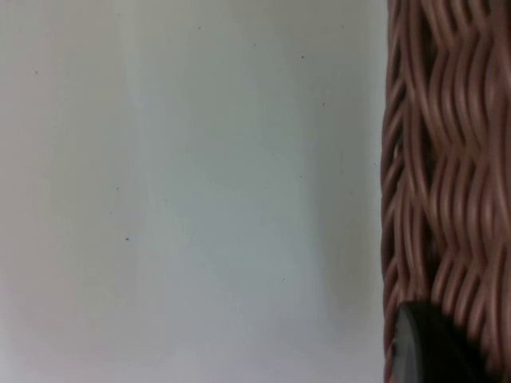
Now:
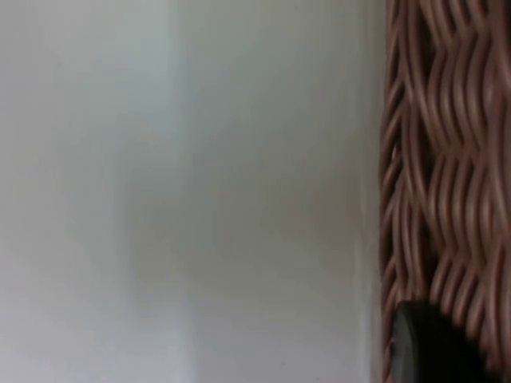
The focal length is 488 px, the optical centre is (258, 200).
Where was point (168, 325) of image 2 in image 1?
out of view
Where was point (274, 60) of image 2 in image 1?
out of view
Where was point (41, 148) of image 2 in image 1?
out of view
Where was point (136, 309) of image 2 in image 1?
out of view
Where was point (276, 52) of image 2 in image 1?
out of view
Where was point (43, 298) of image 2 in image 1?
out of view
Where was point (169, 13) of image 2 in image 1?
out of view
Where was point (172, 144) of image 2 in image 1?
out of view
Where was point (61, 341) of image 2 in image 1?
out of view
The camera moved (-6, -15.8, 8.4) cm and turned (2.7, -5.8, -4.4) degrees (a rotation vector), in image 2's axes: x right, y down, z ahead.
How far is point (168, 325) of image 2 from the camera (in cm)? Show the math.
In image 1: out of view, so can't triangulate
Estimated depth: about 14.2 cm
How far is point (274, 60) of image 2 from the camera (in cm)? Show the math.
In image 1: out of view, so can't triangulate
Estimated depth: about 14.6 cm
